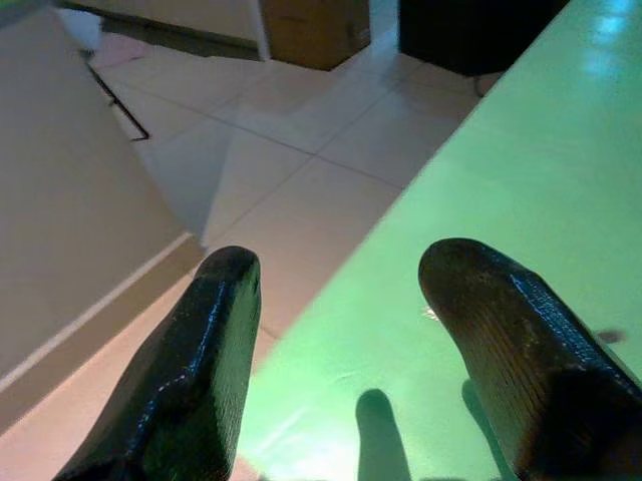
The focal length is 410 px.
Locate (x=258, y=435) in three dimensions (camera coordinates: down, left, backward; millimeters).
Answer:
(91, 28, -189)

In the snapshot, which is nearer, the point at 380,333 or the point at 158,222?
the point at 380,333

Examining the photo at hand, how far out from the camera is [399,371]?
19.5 cm

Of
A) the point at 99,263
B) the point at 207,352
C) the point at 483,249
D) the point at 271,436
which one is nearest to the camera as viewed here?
the point at 207,352

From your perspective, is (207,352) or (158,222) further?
(158,222)

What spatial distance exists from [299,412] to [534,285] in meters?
0.149

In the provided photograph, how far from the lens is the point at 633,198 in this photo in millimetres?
250

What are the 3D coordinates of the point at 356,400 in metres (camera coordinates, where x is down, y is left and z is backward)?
(0.076, -0.017, -0.191)

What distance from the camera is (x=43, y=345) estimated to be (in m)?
0.844

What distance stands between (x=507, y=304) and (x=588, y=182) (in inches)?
9.70

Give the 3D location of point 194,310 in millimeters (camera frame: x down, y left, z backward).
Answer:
(12, 21, -69)

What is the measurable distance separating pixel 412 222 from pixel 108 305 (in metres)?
0.834

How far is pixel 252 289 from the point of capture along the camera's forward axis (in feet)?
0.288

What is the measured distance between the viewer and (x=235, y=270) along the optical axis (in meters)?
0.080

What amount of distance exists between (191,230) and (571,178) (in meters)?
0.947

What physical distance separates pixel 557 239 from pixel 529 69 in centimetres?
21.1

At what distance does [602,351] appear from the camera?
62mm

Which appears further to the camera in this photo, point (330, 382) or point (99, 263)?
point (99, 263)

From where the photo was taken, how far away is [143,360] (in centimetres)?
6.3

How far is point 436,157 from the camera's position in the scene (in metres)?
0.301

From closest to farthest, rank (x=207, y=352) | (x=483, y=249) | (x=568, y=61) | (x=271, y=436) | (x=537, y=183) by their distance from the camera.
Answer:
(x=207, y=352), (x=483, y=249), (x=271, y=436), (x=537, y=183), (x=568, y=61)

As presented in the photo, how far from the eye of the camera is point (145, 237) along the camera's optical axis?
90.9 cm

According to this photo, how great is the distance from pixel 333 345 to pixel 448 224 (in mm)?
109
